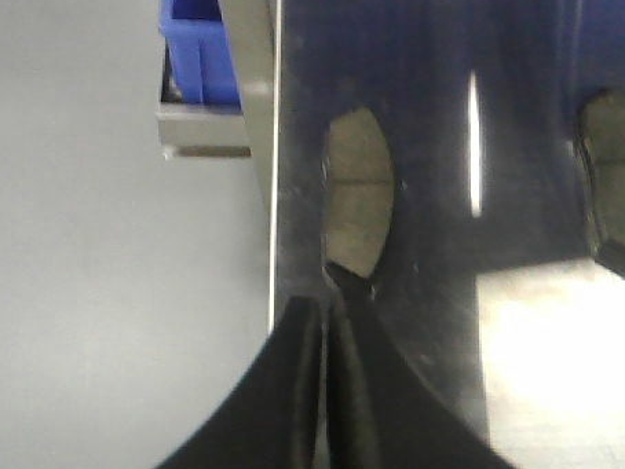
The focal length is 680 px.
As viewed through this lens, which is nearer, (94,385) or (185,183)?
(94,385)

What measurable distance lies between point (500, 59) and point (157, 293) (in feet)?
3.00

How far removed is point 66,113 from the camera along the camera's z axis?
1.39m

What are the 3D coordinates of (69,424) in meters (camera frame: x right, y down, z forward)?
(-0.373, 0.290, 1.091)

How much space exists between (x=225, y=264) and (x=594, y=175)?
92.6 cm

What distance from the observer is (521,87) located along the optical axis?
0.37 m

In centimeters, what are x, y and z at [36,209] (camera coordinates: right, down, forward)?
(-51.4, -4.8, 128.4)

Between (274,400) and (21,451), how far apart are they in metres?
1.12

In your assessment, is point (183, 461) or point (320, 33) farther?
point (320, 33)

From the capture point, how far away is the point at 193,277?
1.20 meters

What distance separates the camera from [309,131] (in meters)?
0.36

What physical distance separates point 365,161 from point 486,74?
0.10m

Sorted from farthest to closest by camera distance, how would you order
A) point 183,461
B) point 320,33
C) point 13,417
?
point 13,417 → point 320,33 → point 183,461

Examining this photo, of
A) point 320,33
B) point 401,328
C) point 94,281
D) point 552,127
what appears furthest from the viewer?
point 94,281

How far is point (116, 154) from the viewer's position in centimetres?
133.6

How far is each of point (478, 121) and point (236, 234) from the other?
909 mm

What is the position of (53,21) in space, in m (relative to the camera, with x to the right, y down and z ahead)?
(-0.587, -0.483, 1.519)

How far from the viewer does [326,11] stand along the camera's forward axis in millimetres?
402

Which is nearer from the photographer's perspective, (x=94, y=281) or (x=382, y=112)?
(x=382, y=112)

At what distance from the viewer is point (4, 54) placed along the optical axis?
4.840 feet

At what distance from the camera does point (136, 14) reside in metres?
1.52

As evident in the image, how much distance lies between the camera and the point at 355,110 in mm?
364

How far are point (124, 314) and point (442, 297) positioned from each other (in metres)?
0.95
